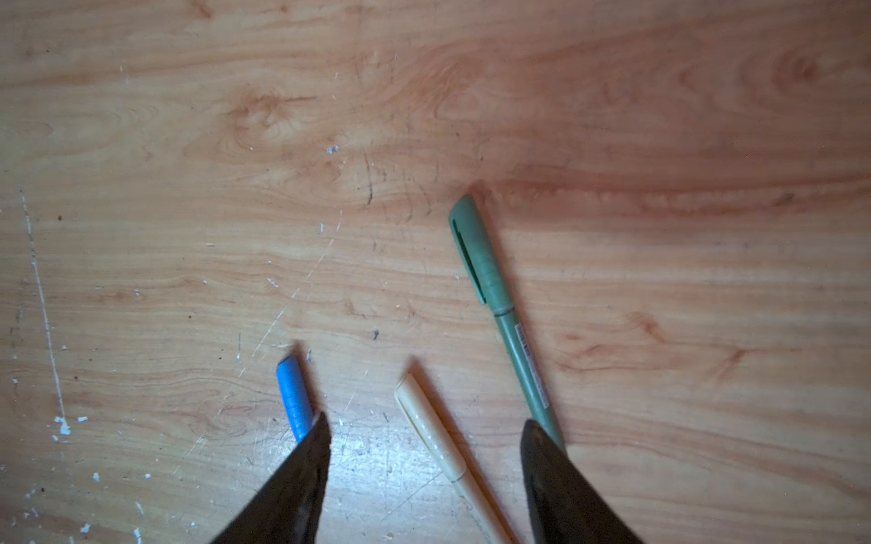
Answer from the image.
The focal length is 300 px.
If the capped beige pen located at [442, 452] were shoved sideways into the loose blue cap located at [293, 400], which side of the capped beige pen located at [442, 452] would take the hit, right or left, as the camera sees it?
Answer: Left
Should a centred tool travel away from or towards the right side of the frame to grab the loose blue cap located at [293, 400]?
Answer: Away from
